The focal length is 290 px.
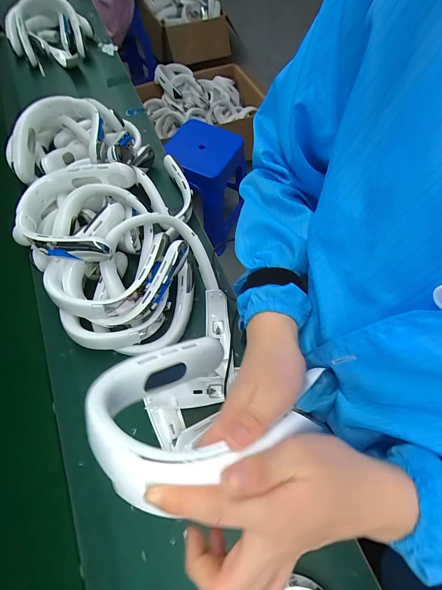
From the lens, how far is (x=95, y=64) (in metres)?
0.993

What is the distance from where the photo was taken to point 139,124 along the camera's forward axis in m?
0.825

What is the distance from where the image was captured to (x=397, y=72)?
16.4cm

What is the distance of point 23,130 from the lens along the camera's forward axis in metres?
0.649

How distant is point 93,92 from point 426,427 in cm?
121.5

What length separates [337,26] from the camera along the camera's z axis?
205 millimetres

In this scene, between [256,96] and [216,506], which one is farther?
[256,96]

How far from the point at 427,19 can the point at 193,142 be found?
1291 millimetres

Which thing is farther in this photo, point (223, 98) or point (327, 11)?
point (223, 98)

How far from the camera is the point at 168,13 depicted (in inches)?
82.27

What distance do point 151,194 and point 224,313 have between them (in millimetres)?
327

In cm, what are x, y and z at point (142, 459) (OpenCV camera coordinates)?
(-5.1, 10.7, 19.2)

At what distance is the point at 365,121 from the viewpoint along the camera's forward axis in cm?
18.2

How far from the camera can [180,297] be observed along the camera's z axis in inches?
22.49

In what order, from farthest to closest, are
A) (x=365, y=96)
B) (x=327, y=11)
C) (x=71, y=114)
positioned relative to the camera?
(x=71, y=114)
(x=327, y=11)
(x=365, y=96)

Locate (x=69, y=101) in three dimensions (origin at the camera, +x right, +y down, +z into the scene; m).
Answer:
(-0.344, -0.439, 0.666)

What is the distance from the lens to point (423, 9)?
5.73 inches

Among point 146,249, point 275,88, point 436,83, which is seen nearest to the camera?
point 436,83

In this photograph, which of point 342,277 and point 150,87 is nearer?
point 342,277

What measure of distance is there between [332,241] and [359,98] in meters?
0.097

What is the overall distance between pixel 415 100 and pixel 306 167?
0.399 feet

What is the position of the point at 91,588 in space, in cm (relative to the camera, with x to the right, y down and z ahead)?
(-18.9, 42.7, 42.8)

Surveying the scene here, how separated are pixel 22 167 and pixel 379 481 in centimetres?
81.2
